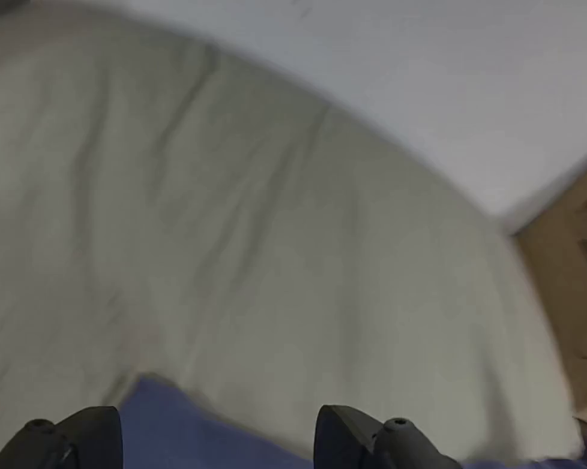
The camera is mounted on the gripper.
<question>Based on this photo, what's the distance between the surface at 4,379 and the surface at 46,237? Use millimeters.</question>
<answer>105 mm</answer>
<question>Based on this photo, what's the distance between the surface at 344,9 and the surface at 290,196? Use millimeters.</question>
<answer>512 mm</answer>
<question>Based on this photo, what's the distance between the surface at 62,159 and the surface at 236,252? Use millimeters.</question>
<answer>173 mm</answer>
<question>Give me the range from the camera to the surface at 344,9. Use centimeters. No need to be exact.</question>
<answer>63 cm</answer>
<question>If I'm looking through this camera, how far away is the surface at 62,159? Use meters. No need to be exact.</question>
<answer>0.24 m</answer>
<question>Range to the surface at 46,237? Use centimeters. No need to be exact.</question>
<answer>19 cm</answer>
